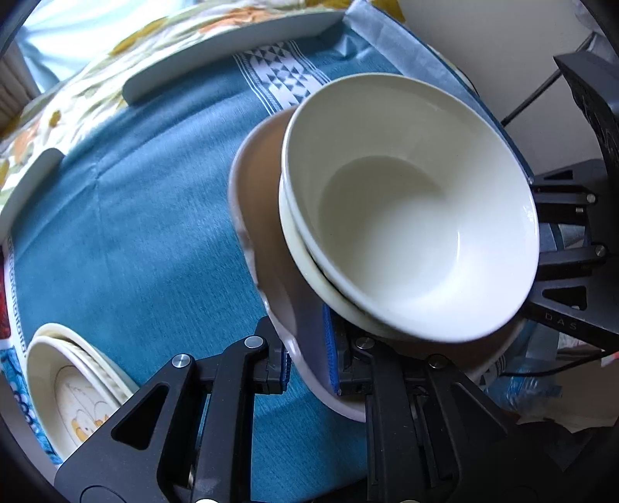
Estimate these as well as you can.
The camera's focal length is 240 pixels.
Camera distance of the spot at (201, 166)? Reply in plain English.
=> I'd say 15.5 cm.
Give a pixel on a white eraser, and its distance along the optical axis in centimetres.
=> I don't see any white eraser in this image.
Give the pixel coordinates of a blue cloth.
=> (135, 232)
